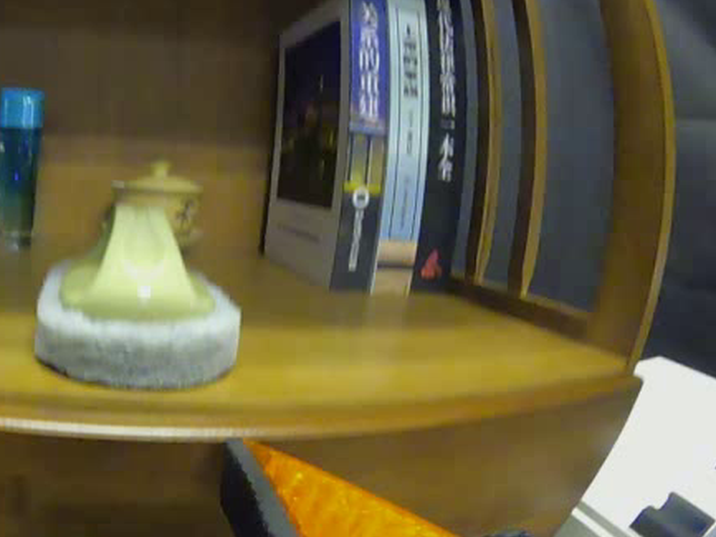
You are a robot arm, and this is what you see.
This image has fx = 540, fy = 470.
<question>If I drew a straight line from the drawer at (85, 527) to the countertop at (348, 359), how long would it be?</question>
<answer>139 millimetres</answer>
<question>Say whether the countertop at (348, 359) is located less than 120 millimetres from the camera that shot this. Return a boolean.</question>
<answer>false</answer>
<question>Looking at this photo, what's the depth of the drawer at (85, 527)?</question>
<answer>140 millimetres</answer>
<question>closer to camera: the point at (9, 20) or the point at (255, 493)?</question>
<answer>the point at (255, 493)</answer>
